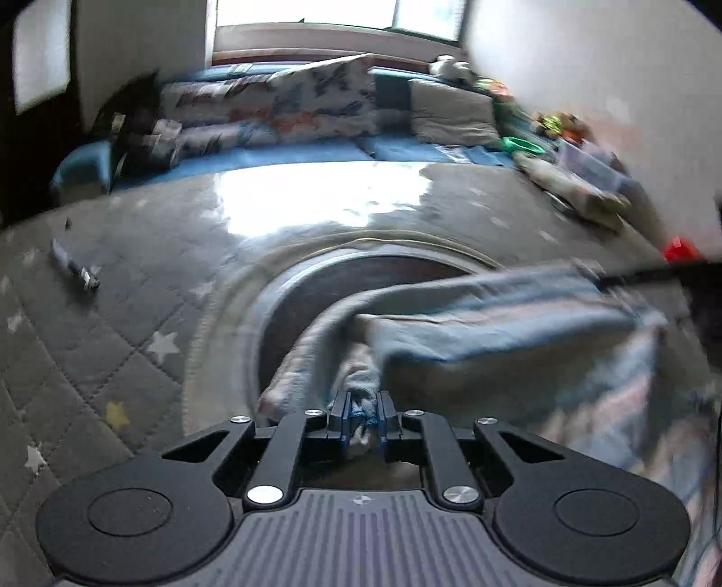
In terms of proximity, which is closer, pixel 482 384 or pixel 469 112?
pixel 482 384

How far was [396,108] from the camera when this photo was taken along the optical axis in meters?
1.691

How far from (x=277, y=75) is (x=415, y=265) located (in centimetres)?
161.7

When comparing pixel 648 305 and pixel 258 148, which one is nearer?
pixel 648 305

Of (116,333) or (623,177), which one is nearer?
(116,333)

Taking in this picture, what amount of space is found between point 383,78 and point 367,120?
32.3cm

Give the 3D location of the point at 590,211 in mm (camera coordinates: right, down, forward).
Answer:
(370, -173, 437)

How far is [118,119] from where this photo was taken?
0.901 m

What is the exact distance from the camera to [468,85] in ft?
5.764

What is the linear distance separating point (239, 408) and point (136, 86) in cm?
180.1

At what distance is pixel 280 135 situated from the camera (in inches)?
54.84

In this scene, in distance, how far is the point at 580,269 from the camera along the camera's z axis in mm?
327

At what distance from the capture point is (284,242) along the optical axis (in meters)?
0.291

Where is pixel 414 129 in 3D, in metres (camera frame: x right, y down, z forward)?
(0.286, -1.090, 1.720)

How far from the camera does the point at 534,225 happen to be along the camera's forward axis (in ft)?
1.300

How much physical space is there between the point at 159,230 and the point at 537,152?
197.2 centimetres

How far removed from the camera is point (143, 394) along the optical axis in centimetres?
16.9
